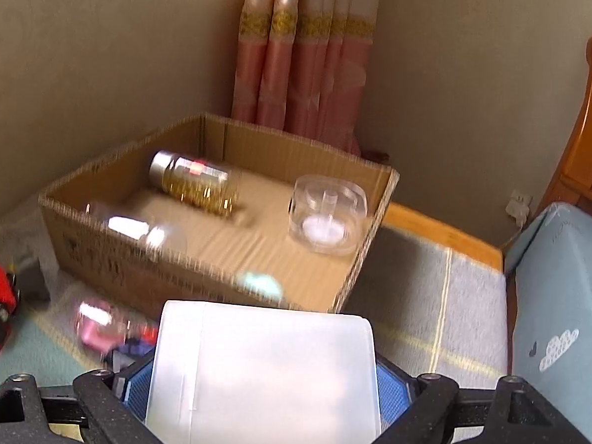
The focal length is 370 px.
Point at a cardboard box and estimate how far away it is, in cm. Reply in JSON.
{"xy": [140, 277], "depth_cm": 25.2}
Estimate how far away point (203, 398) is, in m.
0.095
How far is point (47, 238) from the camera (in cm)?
33.3
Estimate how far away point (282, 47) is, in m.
0.595
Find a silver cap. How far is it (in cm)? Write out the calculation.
Position in the image: (162, 158)
Edge pixels: (150, 184), (168, 151)
Span in pixels = sqrt((168 - 150)^2 + (184 - 151)^2) = 38 px
True span: about 3.8 cm
Depth = focal length * true span / span in pixels = 370 * 3.8 / 38 = 37.0 cm
